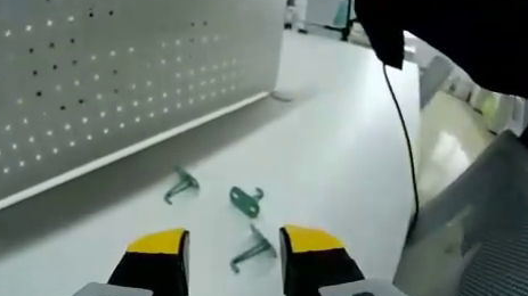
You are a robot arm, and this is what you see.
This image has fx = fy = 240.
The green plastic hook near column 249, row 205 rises 2.2 cm from the work surface.
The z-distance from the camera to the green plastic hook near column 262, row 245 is 21.8 cm.
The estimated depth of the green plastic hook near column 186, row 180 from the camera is 29.3 cm.
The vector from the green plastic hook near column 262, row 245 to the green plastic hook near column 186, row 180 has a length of 12.6 cm.
